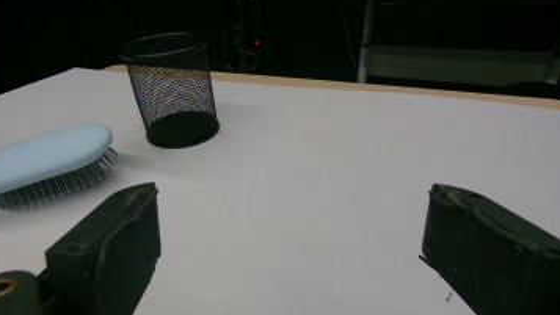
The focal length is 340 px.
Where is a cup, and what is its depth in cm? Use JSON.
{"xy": [165, 58], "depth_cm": 30.7}
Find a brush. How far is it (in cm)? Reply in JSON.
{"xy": [55, 163], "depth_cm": 27.2}
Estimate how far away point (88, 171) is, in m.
0.311
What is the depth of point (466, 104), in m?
0.408
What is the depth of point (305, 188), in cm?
28.9
